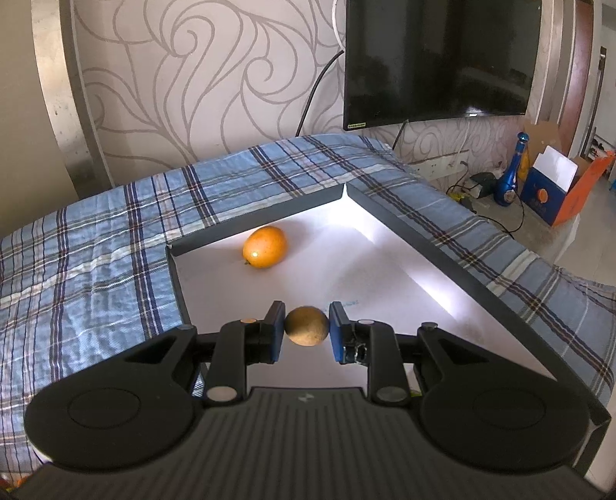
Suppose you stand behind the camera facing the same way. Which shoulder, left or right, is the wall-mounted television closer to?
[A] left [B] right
[B] right
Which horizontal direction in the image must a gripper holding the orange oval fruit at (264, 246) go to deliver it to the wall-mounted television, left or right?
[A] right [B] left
[A] right
